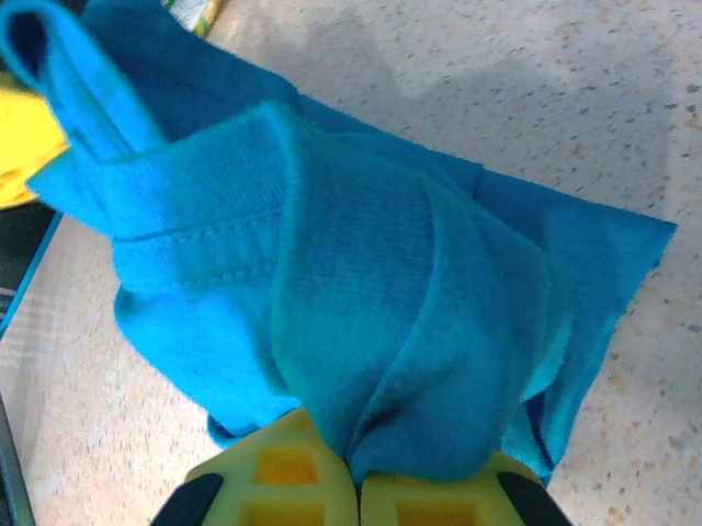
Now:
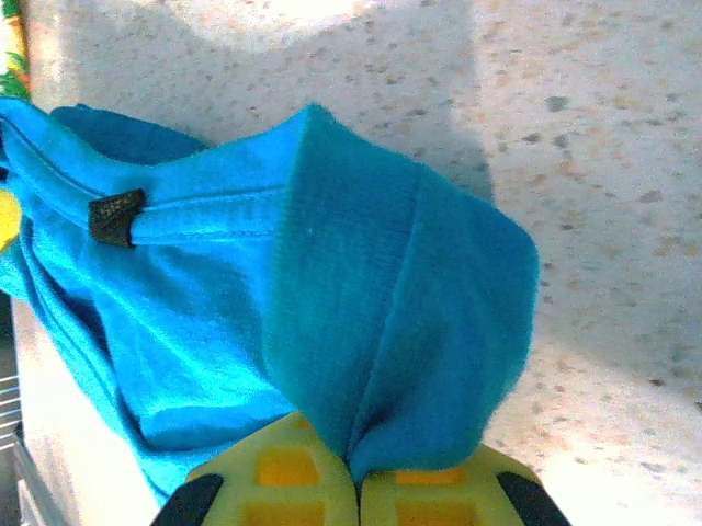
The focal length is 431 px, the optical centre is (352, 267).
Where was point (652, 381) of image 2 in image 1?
out of view
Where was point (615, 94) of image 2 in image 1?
out of view
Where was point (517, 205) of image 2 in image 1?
[651, 142]
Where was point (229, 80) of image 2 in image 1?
[430, 59]
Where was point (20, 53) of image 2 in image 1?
[208, 23]
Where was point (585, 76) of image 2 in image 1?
out of view
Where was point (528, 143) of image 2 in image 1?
[667, 108]
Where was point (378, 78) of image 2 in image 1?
[563, 67]
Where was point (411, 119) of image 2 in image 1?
[583, 92]
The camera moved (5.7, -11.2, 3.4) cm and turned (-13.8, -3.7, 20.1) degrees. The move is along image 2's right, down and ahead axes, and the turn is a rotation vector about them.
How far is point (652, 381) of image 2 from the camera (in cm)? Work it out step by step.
Match in image 1: out of view, so can't triangulate
Estimated depth ≈ 9.3 cm
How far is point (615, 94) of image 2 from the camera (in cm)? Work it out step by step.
Match in image 1: out of view, so can't triangulate
Estimated depth ≈ 9.2 cm
